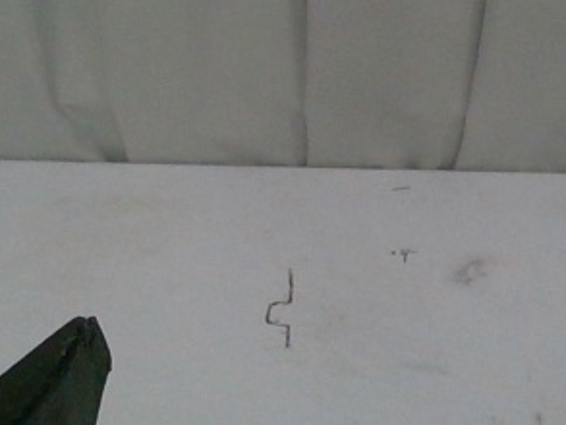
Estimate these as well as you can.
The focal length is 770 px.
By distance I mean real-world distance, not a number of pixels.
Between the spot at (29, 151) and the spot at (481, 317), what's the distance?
Roughly 372 millimeters
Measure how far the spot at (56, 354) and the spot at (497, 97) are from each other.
Roughly 500 millimeters
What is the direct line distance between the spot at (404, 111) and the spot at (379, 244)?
Roughly 103 millimeters
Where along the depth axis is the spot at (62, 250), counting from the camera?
Roughly 541 millimeters
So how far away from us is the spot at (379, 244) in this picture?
Roughly 536 millimeters
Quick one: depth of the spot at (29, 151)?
Roughly 620 millimeters
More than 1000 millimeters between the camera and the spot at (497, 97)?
No
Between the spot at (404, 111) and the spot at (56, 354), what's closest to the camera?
The spot at (56, 354)
